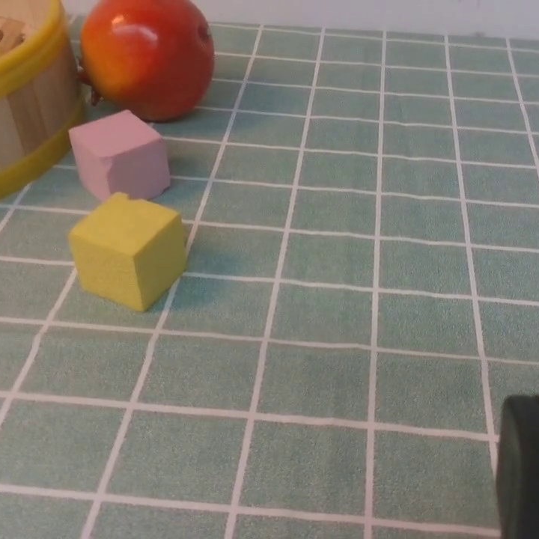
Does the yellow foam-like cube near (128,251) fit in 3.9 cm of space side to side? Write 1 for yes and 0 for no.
0

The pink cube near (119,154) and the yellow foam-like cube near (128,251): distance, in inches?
3.1 in

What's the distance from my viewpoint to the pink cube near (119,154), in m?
0.343 m

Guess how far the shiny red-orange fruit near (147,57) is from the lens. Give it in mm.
382 mm

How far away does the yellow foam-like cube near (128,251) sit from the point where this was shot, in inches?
11.3 in

